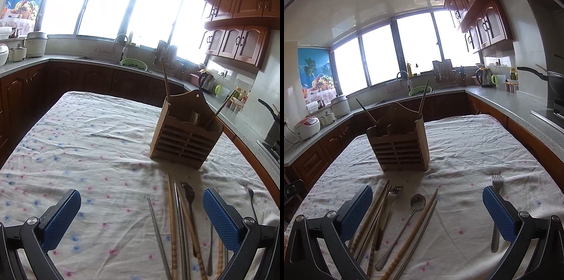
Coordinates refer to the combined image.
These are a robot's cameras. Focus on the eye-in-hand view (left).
Q: What distance is there between the slatted wooden utensil holder at (184, 138) and the fork at (188, 194), in millimeters?
A: 125
Q: What distance is there between pixel (91, 235) and the floral tablecloth at (89, 143), in millimeters?
A: 218
Q: What distance is there between pixel (154, 253) and pixel (56, 258), in millimeters?
A: 141
Q: What distance is there between pixel (163, 176) and pixel (20, 137), in millimeters?
A: 1301
Q: What distance is there between pixel (105, 266) and pixel (136, 40), in millimeters?
A: 2093
Q: Need depth of pixel (56, 258) from the camera. (in millimeters)
A: 125
